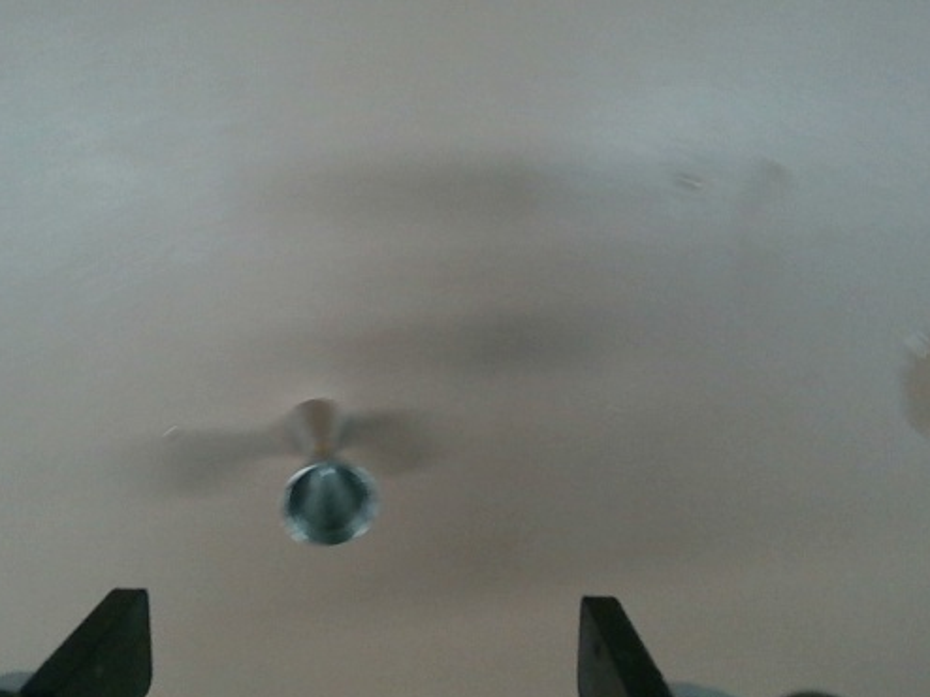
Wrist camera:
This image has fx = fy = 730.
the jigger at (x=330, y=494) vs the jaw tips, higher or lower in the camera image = higher
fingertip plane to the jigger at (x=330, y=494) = 0.222 metres
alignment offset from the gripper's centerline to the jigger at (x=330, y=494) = 0.033 metres left, then 0.031 metres down
